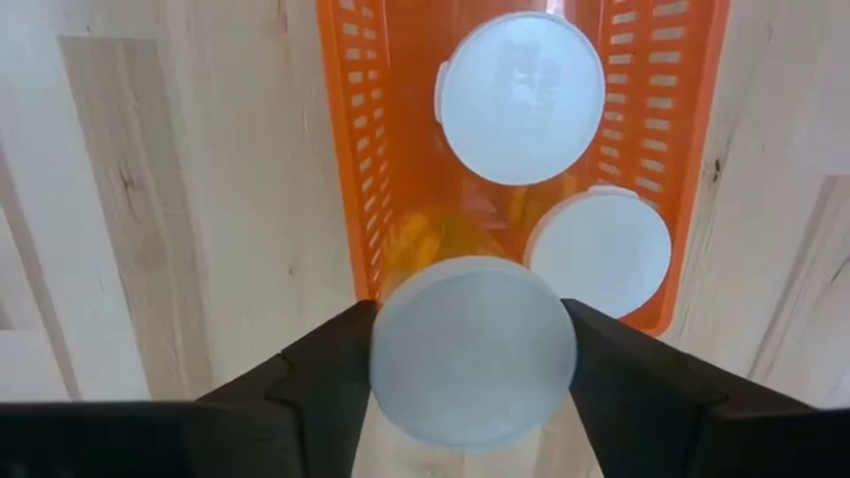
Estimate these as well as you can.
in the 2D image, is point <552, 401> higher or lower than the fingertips lower
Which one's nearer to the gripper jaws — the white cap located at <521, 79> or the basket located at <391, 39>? white cap
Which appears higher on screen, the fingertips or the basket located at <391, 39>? the basket located at <391, 39>
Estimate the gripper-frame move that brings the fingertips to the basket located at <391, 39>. 0.025 m to the left, 0.071 m up and 0.093 m forward
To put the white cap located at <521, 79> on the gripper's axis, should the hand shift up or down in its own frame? up
